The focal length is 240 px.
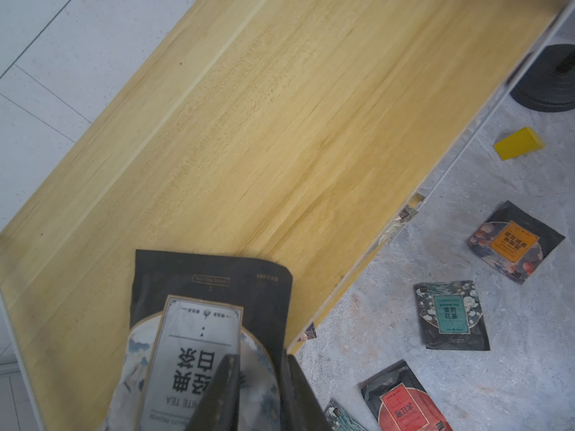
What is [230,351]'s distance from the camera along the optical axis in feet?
0.28

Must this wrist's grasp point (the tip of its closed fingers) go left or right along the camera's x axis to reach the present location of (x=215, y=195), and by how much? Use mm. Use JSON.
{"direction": "left", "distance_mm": 28}

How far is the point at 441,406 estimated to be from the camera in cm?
34.0

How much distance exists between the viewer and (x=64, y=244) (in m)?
0.14

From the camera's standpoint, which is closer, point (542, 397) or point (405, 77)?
point (405, 77)

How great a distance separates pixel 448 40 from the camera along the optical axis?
0.403 feet

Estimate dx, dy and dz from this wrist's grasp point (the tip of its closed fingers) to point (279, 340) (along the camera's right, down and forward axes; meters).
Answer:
(0.007, -0.011, -0.003)

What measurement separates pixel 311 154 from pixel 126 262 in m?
0.11

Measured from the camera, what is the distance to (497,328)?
36.1 cm

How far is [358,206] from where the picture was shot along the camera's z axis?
109mm

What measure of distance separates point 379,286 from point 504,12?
34.3 cm

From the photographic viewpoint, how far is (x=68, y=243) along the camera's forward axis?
13.4cm

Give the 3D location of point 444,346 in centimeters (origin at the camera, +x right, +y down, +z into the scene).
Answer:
(21.9, 17.5, 36.0)

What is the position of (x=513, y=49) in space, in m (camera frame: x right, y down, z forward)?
(0.091, -0.063, 0.113)

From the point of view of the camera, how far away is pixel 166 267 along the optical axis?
0.10 m

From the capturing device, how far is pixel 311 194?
0.375ft

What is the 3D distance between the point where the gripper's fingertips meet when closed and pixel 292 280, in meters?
0.03

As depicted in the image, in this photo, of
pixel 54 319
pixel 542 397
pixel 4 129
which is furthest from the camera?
pixel 542 397

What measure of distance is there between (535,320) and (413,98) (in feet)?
1.33

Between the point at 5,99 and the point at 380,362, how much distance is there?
23.75 inches

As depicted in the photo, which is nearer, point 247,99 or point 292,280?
point 292,280

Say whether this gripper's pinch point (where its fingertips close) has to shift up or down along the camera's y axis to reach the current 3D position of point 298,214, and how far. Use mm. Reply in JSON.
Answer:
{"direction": "up", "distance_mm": 54}

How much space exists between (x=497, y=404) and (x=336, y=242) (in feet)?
1.32

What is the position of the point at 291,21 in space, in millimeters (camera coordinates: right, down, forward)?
(1, -106, 148)

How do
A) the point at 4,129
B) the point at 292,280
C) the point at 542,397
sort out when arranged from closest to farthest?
the point at 292,280 < the point at 4,129 < the point at 542,397

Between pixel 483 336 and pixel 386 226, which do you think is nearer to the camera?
pixel 386 226

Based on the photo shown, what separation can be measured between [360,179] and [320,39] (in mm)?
82
